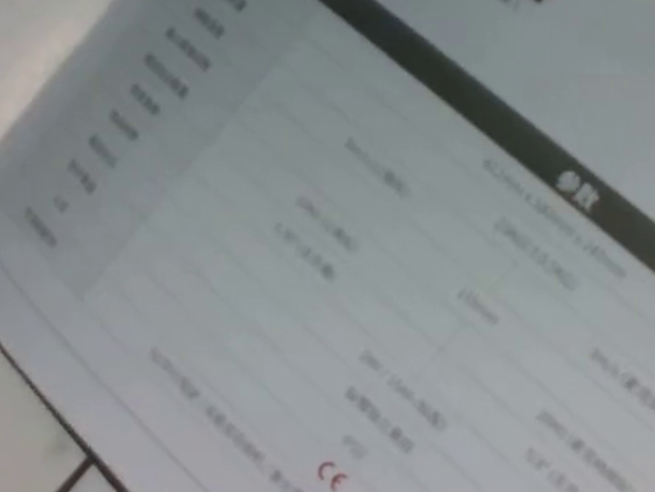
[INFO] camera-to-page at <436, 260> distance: 8.8 inches
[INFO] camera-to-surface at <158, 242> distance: 9.8 inches
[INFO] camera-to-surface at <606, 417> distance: 8.2 inches
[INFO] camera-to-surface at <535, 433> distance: 8.3 inches
